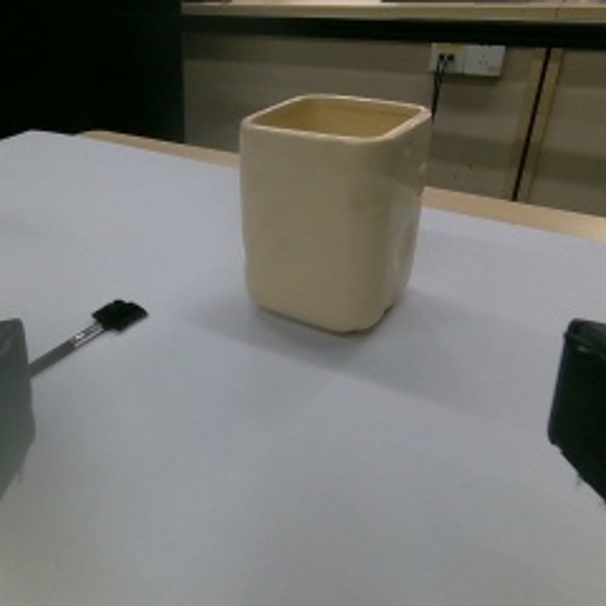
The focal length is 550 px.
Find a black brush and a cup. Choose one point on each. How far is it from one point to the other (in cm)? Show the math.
Black brush: pixel (92, 332), depth ≈ 31.6 cm
Cup: pixel (332, 210), depth ≈ 26.2 cm
Difference in the image plane ≈ 14.3 cm
Depth difference = 31.6 − 26.2 = 5.4 cm
Straight-line distance = √(difference in the image plane² + depth difference²) = √(14.3² + 5.4²) = 15.3 cm
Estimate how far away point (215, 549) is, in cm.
19.7
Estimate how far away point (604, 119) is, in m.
1.28
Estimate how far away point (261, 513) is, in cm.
20.9
